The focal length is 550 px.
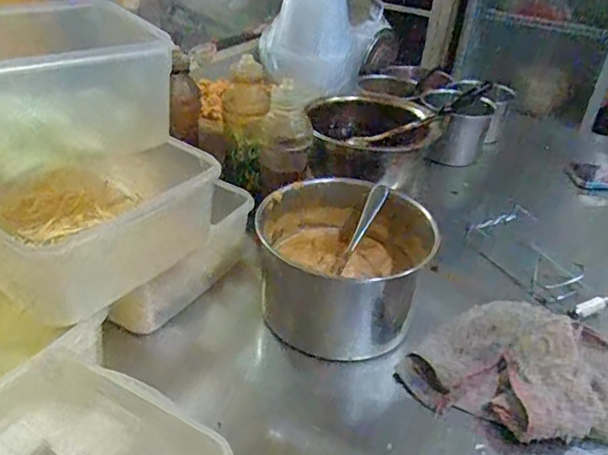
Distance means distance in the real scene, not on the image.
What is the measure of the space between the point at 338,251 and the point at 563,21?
1.42 metres

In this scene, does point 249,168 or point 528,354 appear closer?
point 528,354

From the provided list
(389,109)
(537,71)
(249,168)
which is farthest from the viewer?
(537,71)

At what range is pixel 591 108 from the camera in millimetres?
2477

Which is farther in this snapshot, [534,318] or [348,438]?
[534,318]

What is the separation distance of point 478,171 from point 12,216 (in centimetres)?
79.6

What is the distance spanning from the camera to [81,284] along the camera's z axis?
490 mm

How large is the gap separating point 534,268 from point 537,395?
0.24 meters

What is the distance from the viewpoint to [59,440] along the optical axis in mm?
411

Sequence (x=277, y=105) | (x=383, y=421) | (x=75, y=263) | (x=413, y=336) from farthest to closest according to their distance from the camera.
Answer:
(x=277, y=105) > (x=413, y=336) > (x=383, y=421) > (x=75, y=263)

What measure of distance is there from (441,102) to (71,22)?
618 millimetres

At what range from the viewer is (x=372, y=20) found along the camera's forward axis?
3.983 feet

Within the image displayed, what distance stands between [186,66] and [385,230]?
0.34 metres

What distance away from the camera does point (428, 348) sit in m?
0.59

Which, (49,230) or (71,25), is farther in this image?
(71,25)

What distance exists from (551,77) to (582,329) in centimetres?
178.3

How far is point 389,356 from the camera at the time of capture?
23.19 inches

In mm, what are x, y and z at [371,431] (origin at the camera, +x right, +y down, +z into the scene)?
(63, 193, 520)

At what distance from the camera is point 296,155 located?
0.67m

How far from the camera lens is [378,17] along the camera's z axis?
1211 mm

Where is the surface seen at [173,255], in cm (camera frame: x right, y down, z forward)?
(-13.8, 2.9, 57.6)

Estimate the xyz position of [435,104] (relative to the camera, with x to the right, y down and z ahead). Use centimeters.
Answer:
(22.9, -21.5, 96.1)

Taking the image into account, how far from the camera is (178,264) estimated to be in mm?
590
